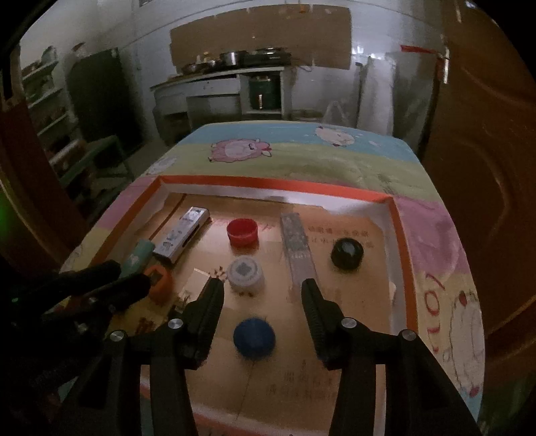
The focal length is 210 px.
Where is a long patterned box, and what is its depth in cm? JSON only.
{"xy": [296, 250], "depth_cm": 16.5}
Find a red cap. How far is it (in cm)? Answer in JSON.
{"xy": [242, 231], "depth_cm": 20.1}
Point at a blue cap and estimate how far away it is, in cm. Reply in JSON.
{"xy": [253, 337], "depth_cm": 12.8}
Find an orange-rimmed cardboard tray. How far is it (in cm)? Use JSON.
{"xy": [268, 182], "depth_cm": 22.7}
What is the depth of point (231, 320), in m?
0.15
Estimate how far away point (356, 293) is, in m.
0.16
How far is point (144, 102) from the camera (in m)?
1.93
